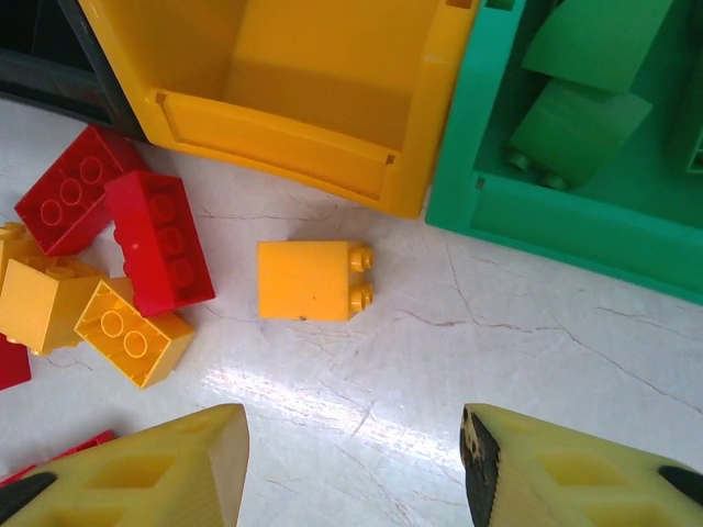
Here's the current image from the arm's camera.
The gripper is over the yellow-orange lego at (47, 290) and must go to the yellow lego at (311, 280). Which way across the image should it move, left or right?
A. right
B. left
A
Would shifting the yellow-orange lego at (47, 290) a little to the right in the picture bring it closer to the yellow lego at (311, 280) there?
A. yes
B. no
A
